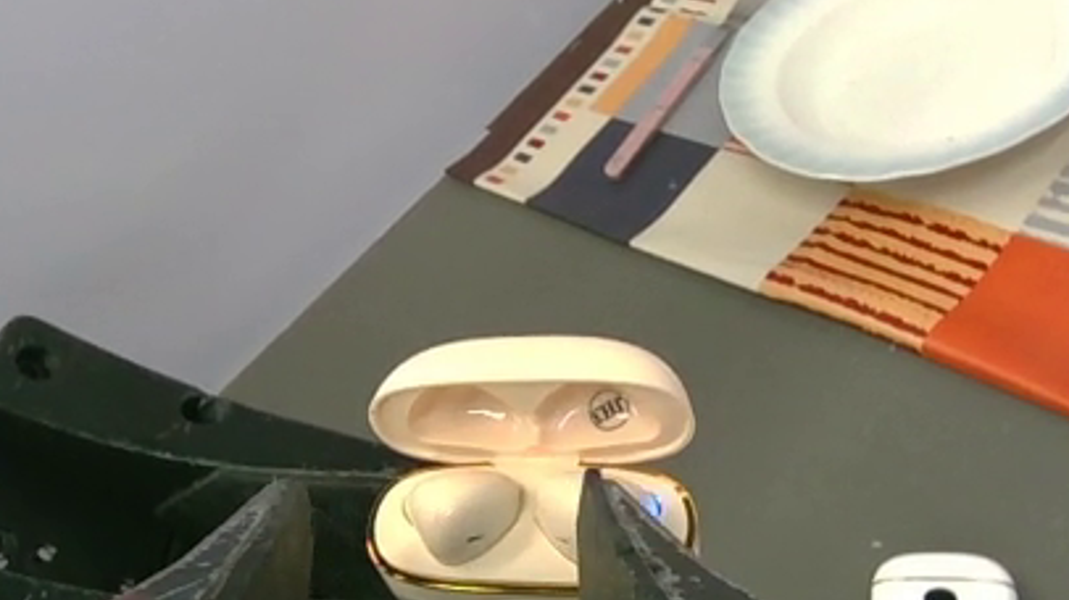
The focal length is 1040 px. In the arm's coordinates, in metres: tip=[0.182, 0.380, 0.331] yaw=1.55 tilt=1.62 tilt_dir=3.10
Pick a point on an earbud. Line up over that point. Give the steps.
Earbud: at (462, 514)
Spot straight below the gripper: (490, 564)
Gap right in the image ~ -0.002 m
Gap up in the image ~ 0.007 m
Image right, in the arm's axes = (cos(yaw), sin(yaw)) = (cos(1.55), sin(1.55)) = (0.021, 1.000)
Image up, in the arm's axes = (-sin(yaw), cos(yaw)) = (-1.000, 0.021)
Move = gap right * image right + gap up * image up = -0.002 * (0.021, 1.000) + 0.007 * (-1.000, 0.021) = (-0.007, -0.002) m
New position = tip + move = (0.182, 0.380) + (-0.007, -0.002) = (0.175, 0.378) m
Distance to move = sqrt((-0.007)**2 + (-0.002)**2) = 0.007 m
Lined up before the move (within 0.02 m)? 0.007 < 0.02, so yes
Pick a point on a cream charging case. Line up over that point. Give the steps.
Cream charging case: at (509, 411)
Spot straight below the gripper: (490, 564)
Gap right in the image ~ 0.008 m
Gap up in the image ~ 0.022 m
Image right, in the arm's axes = (cos(yaw), sin(yaw)) = (cos(1.55), sin(1.55)) = (0.021, 1.000)
Image up, in the arm's axes = (-sin(yaw), cos(yaw)) = (-1.000, 0.021)
Move = gap right * image right + gap up * image up = 0.008 * (0.021, 1.000) + 0.022 * (-1.000, 0.021) = (-0.022, 0.008) m
New position = tip + move = (0.182, 0.380) + (-0.022, 0.008) = (0.160, 0.388) m
Distance to move = sqrt((-0.022)**2 + 0.008**2) = 0.023 m
Lined up before the move (within 0.02 m)? 0.023 >= 0.02, so no
